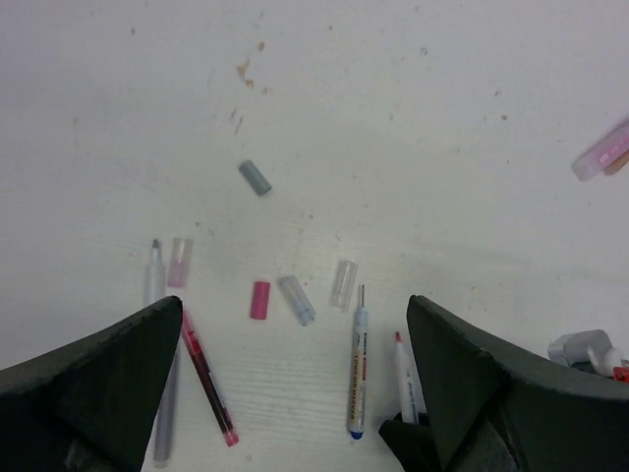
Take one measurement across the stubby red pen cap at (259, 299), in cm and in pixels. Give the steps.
Actual size ≈ 3.0 cm
Endpoints: (258, 318), (262, 281)
Size in pixels = √((262 − 258)² + (318 − 281)²) = 37 px
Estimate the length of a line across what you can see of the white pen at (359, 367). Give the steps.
Actual size ≈ 12.5 cm
Endpoints: (355, 439), (364, 285)
Size in pixels = √((364 − 355)² + (439 − 285)²) = 154 px
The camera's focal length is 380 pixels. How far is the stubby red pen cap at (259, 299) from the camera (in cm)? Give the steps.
Distance from the camera = focal length × actual size / size in pixels = 380 × 3.0 / 37 = 30.8 cm
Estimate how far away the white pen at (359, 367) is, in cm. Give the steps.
Distance from the camera = focal length × actual size / size in pixels = 380 × 12.5 / 154 = 30.8 cm
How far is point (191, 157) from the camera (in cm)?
31.3
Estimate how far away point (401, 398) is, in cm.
32.9
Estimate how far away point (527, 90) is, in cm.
40.5
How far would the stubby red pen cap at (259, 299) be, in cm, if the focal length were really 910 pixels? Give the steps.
Distance from the camera = focal length × actual size / size in pixels = 910 × 3.0 / 37 = 73.8 cm
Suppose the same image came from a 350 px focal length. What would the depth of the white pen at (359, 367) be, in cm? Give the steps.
Distance from the camera = focal length × actual size / size in pixels = 350 × 12.5 / 154 = 28.4 cm
